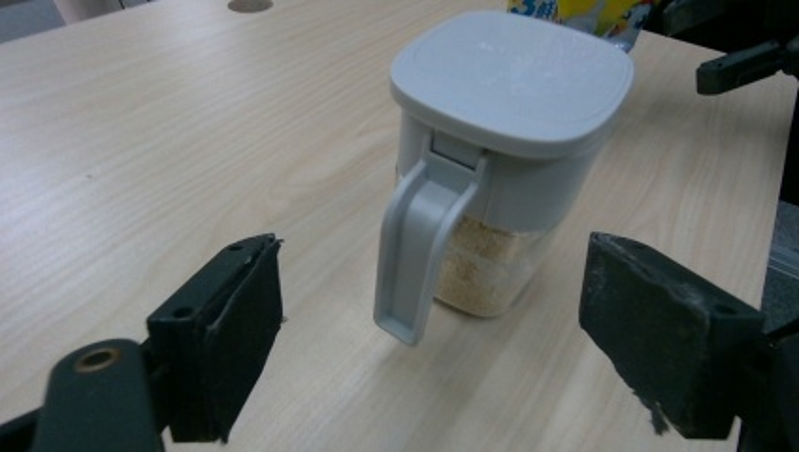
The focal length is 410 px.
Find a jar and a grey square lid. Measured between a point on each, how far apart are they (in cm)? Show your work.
Jar: at (500, 161), depth ≈ 13.0 cm
Grey square lid: at (513, 76), depth ≈ 13.8 cm
Difference in the image plane ≈ 3.1 cm
Depth difference = 13.8 − 13.0 = 0.8 cm
Straight-line distance = √(difference in the image plane² + depth difference²) = √(3.1² + 0.8²) = 3.2 cm
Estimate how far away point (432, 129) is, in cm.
13.0
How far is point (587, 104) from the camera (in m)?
0.128
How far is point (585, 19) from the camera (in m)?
0.268
